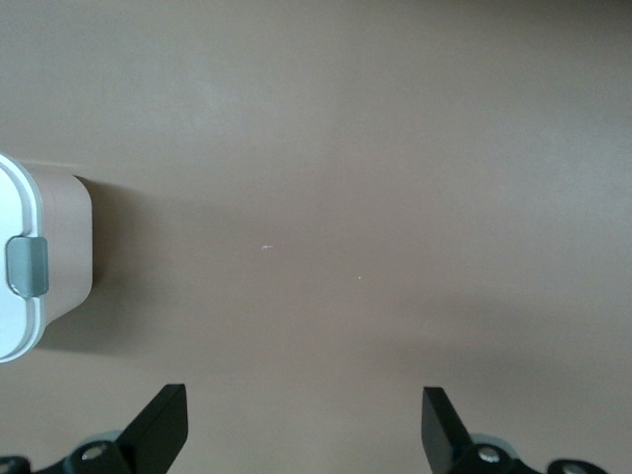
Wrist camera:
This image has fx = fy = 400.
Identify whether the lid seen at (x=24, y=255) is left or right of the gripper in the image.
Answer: Left for the lid seen at (x=24, y=255).
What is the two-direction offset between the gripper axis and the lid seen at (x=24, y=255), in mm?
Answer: Move the gripper 313 millimeters left and 26 millimeters up.
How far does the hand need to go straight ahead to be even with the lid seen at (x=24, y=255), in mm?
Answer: Roughly 262 millimeters.
